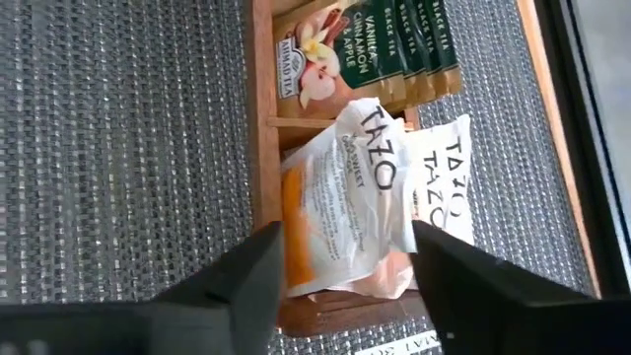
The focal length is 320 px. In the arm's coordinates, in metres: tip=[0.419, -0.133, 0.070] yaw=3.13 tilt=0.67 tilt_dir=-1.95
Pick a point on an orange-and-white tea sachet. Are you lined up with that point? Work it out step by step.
Orange-and-white tea sachet: pixel (339, 213)
Spot straight below the gripper: (345, 233)
Error right in the image ≈ 0.000 m
Error up in the image ≈ 0.008 m
Image right, in the arm's axes = (cos(yaw), sin(yaw)) = (cos(3.13), sin(3.13)) = (-1.000, 0.012)
Image up, in the arm's axes = (-sin(yaw), cos(yaw)) = (-0.012, -1.000)
Move = error right × image right + error up × image up = 0.000 × (-1.000, 0.012) + 0.008 × (-0.012, -1.000) = (0.000, -0.008) m
New position = tip + move = (0.419, -0.133) + (0.000, -0.008) = (0.419, -0.141) m
Length of the move = √(0.000² + (-0.008)²) = 0.008 m
Lined up (within 0.02 m)? 0.008 < 0.02, so yes
